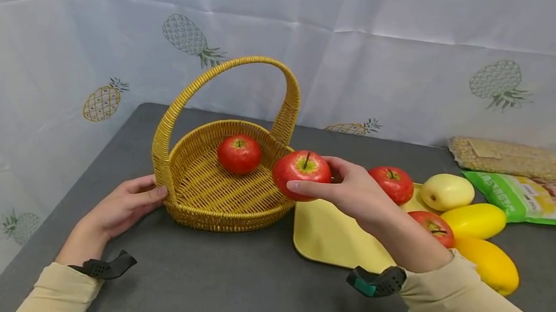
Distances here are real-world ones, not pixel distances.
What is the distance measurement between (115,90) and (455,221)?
2.499 ft

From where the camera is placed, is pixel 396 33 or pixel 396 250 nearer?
pixel 396 250

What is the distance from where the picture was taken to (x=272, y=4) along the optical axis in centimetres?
51.2

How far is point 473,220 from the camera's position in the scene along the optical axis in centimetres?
54.2

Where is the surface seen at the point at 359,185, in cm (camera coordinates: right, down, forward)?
(9.9, 4.1, 38.7)

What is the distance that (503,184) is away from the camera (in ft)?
2.13

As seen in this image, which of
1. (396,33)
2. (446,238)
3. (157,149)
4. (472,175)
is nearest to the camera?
(157,149)

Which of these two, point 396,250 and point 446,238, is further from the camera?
point 446,238

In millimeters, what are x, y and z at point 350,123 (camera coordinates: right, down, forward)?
(168, -87, 729)

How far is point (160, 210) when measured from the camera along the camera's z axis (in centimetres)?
50.3

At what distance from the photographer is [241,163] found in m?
0.53

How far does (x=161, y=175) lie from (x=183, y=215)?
4.31 inches

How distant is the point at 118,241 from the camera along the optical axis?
17.34 inches

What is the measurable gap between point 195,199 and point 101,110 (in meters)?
0.39

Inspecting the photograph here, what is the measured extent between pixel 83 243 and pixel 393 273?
0.39 m

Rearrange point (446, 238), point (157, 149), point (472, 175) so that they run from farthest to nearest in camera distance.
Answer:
1. point (472, 175)
2. point (446, 238)
3. point (157, 149)

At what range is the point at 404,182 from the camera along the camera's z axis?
0.56m

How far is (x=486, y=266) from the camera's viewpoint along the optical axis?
0.47 metres

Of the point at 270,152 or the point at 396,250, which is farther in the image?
the point at 270,152

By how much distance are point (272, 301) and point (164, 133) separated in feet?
1.00

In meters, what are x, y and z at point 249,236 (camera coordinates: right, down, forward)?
(-0.049, 0.151, 0.497)

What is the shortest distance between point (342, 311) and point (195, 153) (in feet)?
1.26

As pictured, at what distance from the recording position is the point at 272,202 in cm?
55.9
